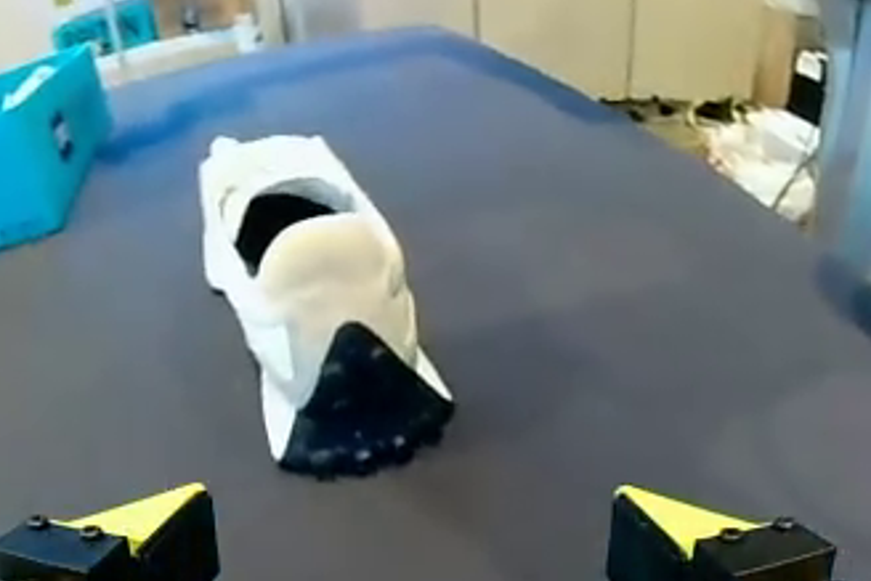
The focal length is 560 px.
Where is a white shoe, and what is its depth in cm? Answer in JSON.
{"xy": [298, 250], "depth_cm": 20.8}
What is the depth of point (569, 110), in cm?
64.1
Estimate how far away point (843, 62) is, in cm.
57.9
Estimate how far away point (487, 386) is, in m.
0.301
